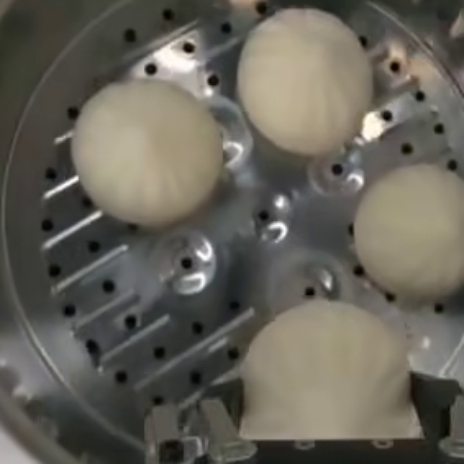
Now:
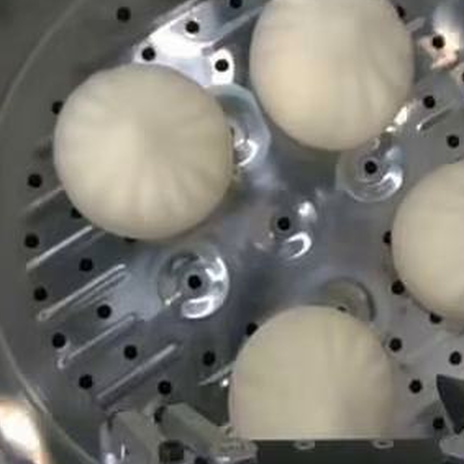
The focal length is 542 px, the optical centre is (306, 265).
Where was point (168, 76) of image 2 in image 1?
[169, 90]
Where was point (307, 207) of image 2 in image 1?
[283, 200]
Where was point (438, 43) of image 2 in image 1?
[395, 67]
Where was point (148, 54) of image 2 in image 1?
[150, 70]
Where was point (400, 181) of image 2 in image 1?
[362, 181]
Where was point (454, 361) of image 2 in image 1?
[407, 335]
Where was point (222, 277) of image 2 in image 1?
[210, 259]
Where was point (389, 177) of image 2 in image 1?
[353, 177]
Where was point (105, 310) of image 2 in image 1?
[110, 285]
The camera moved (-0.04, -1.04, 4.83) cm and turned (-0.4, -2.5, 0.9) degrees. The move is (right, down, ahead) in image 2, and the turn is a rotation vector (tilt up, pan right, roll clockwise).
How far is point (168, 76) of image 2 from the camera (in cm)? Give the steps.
Match in image 1: (169, 90)
Lens distortion: small
With the camera's turn undone = (169, 90) rotated by (0.4, 2.5, -0.9) degrees = (191, 90)
Disparity in x = 191 − 168 = 23 px
Pixels from centre = 191 − 306 = -115 px
Depth = (focal length × move right − pixels from centre × move ahead) ÷ disparity = (542 × (-0.04) − (-115) × 4.83) ÷ 23 = (-21.68 − (-555.45)) ÷ 23 = 533.77 ÷ 23 = 23.2 cm
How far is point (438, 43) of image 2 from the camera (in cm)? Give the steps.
Match in image 1: (395, 67)
Lens distortion: small
With the camera's turn undone = (395, 67) rotated by (0.4, 2.5, -0.9) degrees = (417, 60)
Disparity in x = 417 − 438 = -21 px
Pixels from centre = 417 − 306 = 111 px
Depth = (focal length × move right − pixels from centre × move ahead) ÷ disparity = (542 × (-0.04) − 111 × 4.83) ÷ (-21) = (-21.68 − 536.13) ÷ (-21) = -557.81 ÷ (-21) = 26.6 cm
